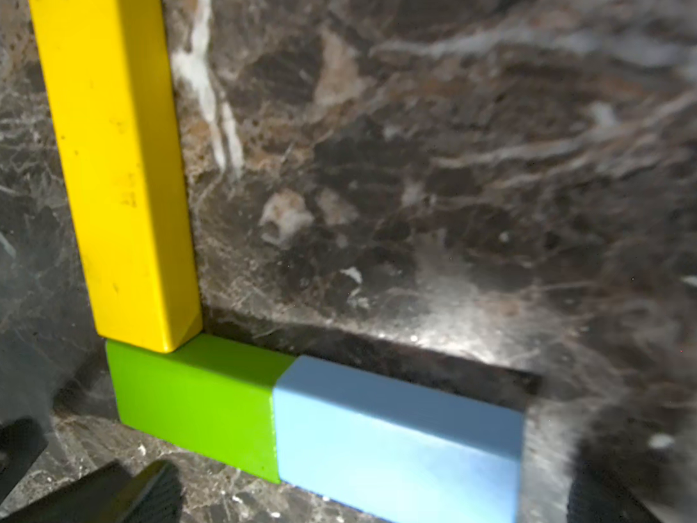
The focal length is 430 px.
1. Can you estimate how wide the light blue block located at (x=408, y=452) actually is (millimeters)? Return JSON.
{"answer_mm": 31}
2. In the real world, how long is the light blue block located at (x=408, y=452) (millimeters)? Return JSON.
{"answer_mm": 59}
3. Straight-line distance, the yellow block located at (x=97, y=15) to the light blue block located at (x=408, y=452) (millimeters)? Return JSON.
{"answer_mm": 116}
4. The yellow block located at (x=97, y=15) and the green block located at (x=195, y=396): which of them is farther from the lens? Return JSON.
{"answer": "green block"}
